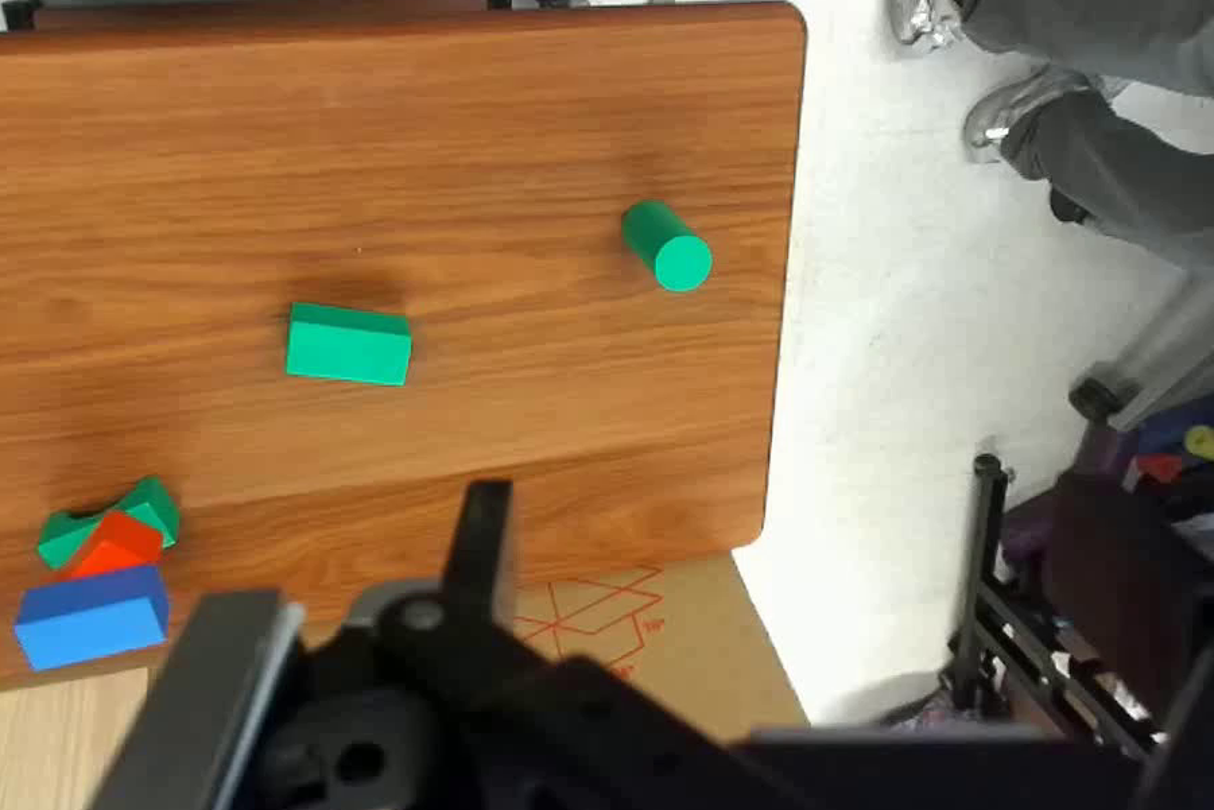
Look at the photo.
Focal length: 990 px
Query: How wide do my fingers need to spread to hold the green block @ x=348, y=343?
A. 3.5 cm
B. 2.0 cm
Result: A
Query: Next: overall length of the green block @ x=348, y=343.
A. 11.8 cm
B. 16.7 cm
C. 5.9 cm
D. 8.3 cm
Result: C
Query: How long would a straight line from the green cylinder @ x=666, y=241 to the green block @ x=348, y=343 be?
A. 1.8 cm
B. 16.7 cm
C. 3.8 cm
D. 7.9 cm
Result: B
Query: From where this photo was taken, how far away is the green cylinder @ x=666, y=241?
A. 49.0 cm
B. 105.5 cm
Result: A
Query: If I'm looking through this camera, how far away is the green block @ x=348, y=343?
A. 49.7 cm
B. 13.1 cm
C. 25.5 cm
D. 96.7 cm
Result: A
